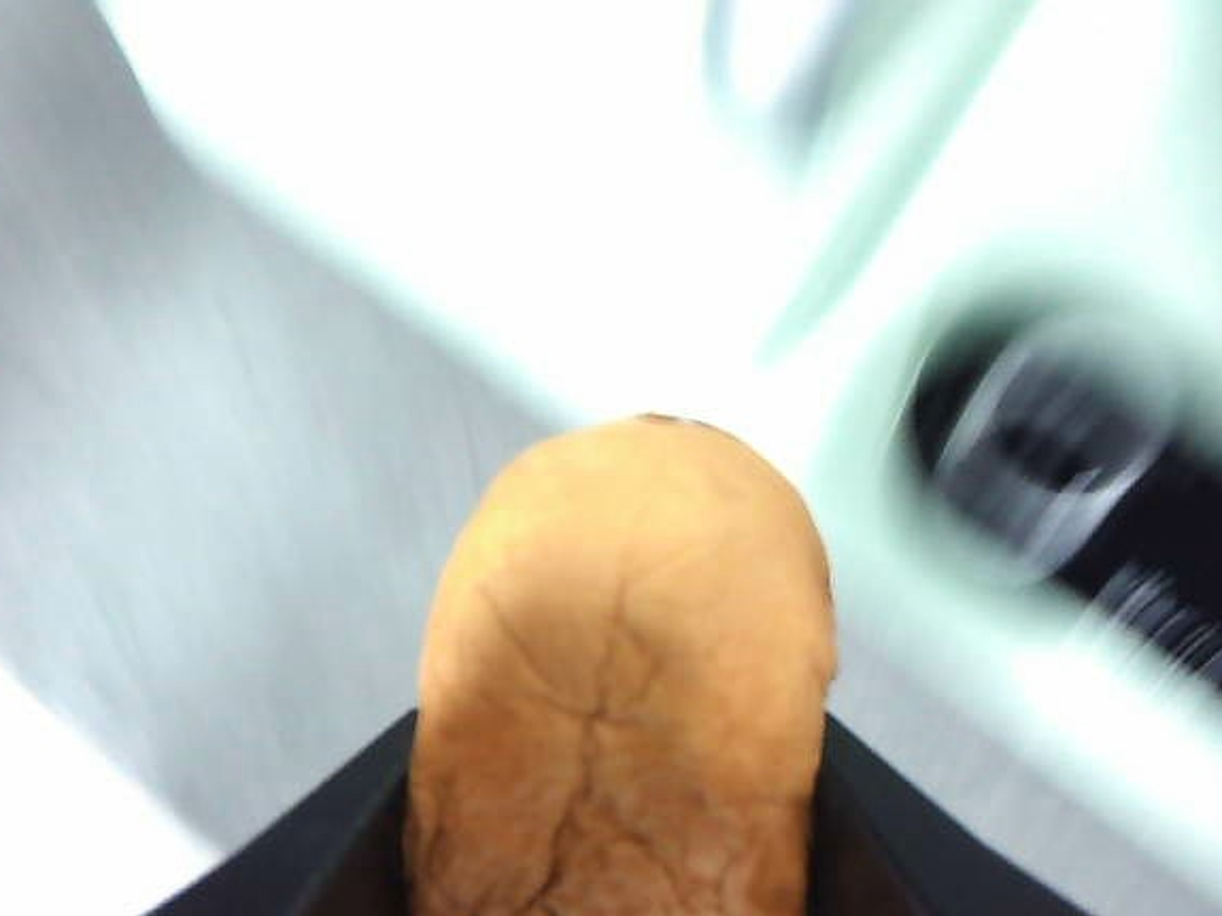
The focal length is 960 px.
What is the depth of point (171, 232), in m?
0.303
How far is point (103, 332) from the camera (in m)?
0.314
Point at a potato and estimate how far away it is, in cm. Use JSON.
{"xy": [628, 657], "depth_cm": 9.7}
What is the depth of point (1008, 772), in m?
0.258
